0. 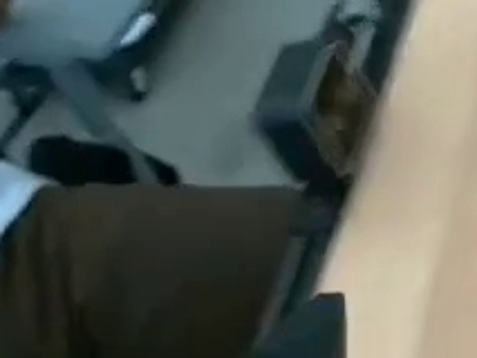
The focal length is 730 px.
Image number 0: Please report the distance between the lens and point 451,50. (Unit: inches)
13.2 in
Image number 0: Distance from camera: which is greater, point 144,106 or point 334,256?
point 144,106
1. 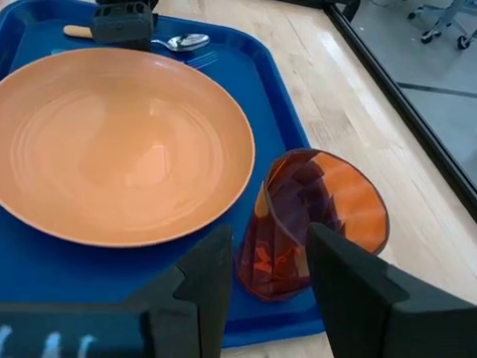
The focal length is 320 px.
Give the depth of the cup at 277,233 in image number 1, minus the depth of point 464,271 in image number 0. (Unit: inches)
-2.6 in
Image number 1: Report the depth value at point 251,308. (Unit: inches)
10.4 in
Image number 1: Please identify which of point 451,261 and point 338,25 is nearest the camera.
point 451,261
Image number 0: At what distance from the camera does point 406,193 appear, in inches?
11.4 in
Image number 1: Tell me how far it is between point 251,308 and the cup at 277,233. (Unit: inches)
4.4 in
